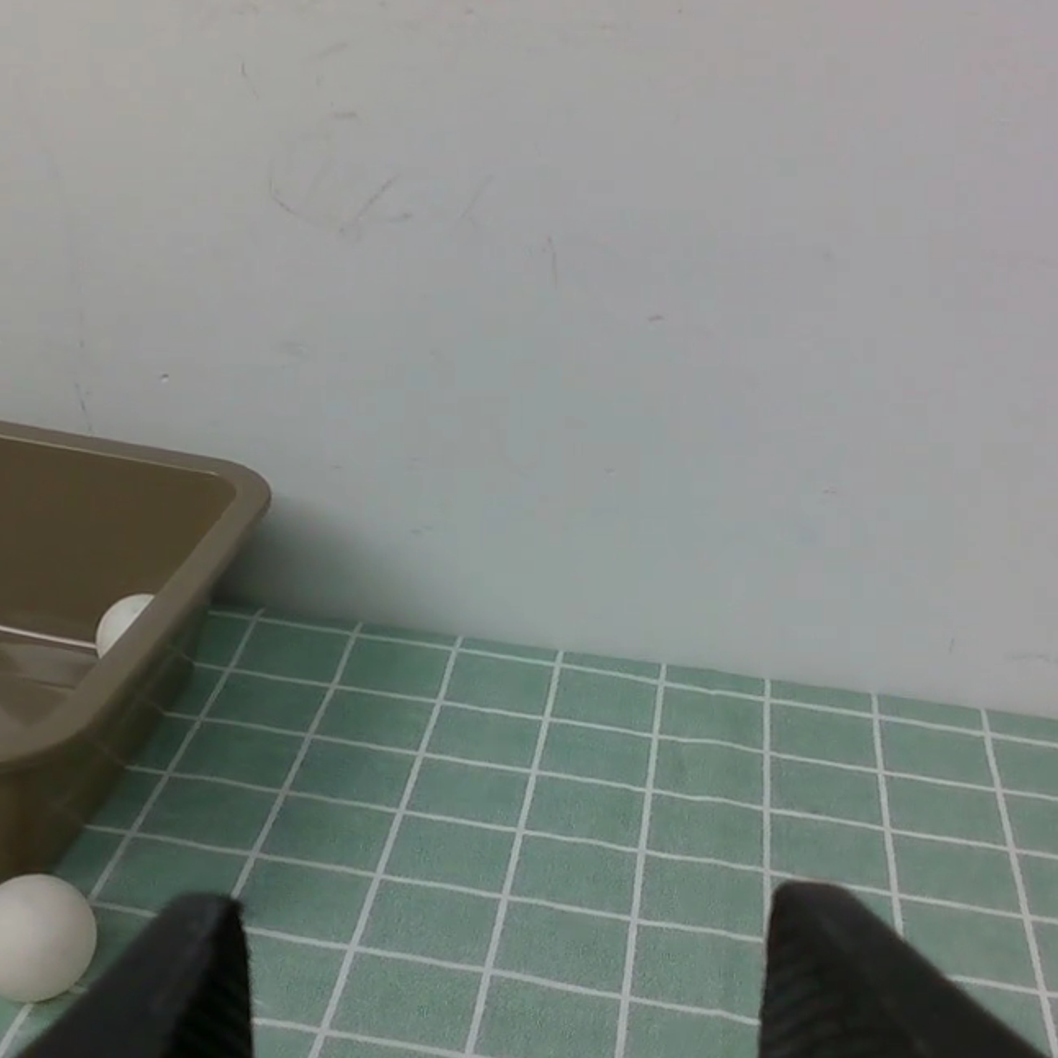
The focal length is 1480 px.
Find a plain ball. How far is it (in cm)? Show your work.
Position in the image: (33, 919)
Endpoints: (2, 996), (60, 880)
Apparent size = sqrt((60 - 2)**2 + (996 - 880)**2) = 130 px
True size ~ 4.0 cm
Distance = focal length * true size / apparent size = 1480 * 4.0 / 130 = 45.5 cm
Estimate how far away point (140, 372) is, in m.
0.663
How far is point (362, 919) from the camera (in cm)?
53.3
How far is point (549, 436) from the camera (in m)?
0.646
